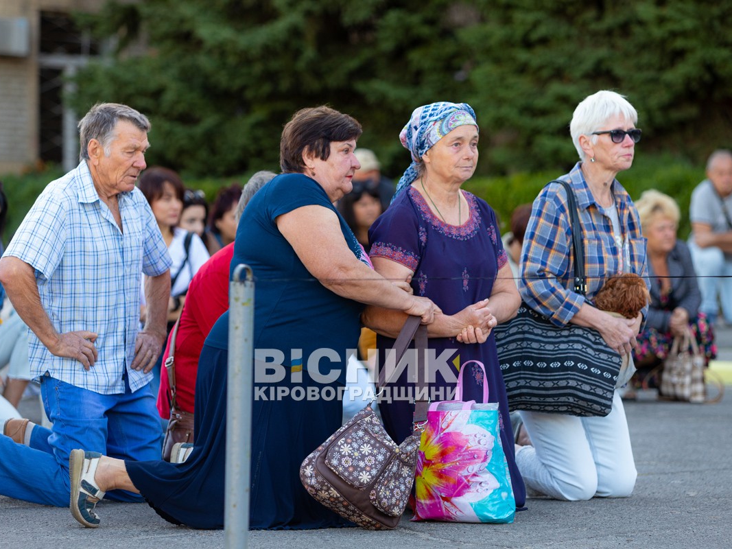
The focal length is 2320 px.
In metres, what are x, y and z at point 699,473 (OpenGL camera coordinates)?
(1.88, -1.12, -13.05)

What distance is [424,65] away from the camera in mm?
45161

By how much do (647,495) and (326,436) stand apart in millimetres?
2412

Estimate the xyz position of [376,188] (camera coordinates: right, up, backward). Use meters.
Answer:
(0.08, 0.68, -18.38)

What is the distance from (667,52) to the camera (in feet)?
129

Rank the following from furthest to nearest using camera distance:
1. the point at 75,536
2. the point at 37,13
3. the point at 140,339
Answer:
the point at 37,13 → the point at 140,339 → the point at 75,536

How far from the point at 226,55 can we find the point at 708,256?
20514 millimetres

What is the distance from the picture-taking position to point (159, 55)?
1949 inches

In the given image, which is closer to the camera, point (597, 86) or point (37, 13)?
point (597, 86)

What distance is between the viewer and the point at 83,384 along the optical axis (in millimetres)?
11042

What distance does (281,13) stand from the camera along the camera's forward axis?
46.1 m

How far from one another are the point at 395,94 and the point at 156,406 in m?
32.2

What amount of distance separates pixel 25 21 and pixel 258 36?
10841mm

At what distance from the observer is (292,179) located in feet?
32.3

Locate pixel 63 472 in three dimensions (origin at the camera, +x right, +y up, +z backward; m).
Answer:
(-1.43, -0.94, -10.95)

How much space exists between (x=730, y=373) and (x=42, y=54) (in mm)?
36074

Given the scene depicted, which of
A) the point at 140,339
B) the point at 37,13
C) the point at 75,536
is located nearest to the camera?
the point at 75,536

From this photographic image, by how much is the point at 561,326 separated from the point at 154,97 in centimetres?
3782

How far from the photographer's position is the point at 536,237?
38.0 feet

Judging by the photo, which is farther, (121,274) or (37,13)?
(37,13)

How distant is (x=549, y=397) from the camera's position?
11.2 meters

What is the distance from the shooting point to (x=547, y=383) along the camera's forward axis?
11.2 metres

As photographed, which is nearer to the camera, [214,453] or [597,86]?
[214,453]
